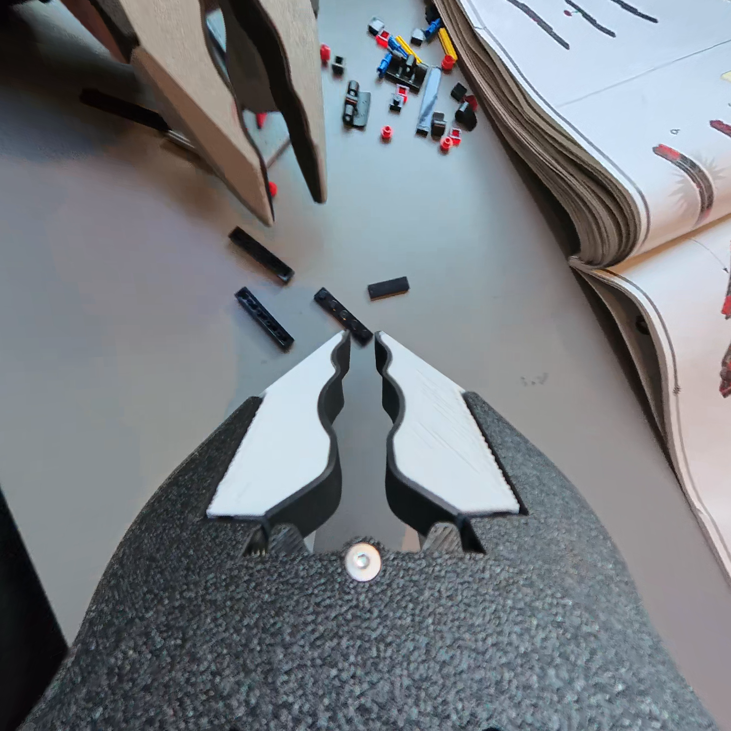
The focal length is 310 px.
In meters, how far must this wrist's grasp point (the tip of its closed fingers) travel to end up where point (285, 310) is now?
0.053

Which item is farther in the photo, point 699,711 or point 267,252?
point 267,252

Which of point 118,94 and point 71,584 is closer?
point 71,584

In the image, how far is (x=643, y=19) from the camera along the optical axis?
20.4 centimetres

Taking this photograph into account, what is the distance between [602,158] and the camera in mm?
157

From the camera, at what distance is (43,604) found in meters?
0.151

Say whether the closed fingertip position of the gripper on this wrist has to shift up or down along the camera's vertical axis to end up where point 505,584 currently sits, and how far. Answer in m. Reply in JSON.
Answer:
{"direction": "down", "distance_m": 0.049}

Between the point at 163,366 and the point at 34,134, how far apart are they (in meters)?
0.146

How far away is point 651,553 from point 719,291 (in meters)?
0.158

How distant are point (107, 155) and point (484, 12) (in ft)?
0.780

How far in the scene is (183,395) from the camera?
0.534 ft

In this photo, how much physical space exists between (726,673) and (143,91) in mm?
480

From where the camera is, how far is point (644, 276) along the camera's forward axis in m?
0.175

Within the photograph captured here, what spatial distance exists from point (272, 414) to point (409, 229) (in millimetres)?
151

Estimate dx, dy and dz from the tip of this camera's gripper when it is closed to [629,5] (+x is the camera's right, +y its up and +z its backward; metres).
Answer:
(0.179, 0.230, -0.055)

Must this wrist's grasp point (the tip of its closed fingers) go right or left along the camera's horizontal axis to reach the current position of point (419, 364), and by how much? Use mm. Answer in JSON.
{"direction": "right", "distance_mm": 20}

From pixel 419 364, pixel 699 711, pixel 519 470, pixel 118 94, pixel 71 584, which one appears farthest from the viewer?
pixel 118 94

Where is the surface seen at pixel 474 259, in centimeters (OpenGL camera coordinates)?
(6.8, 6.6, -19.2)

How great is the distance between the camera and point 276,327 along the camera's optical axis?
0.555 ft

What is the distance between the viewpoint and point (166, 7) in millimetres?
95

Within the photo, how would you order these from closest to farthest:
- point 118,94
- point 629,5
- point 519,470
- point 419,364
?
1. point 519,470
2. point 419,364
3. point 118,94
4. point 629,5

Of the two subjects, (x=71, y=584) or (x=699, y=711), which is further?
(x=71, y=584)

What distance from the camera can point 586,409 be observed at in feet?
0.622

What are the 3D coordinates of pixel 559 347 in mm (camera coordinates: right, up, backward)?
(121, 11, -192)

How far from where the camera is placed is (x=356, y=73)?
0.196 metres

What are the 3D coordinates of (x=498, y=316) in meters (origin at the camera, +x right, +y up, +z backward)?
(0.082, 0.030, -0.190)

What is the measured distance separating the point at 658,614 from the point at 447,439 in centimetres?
22.0
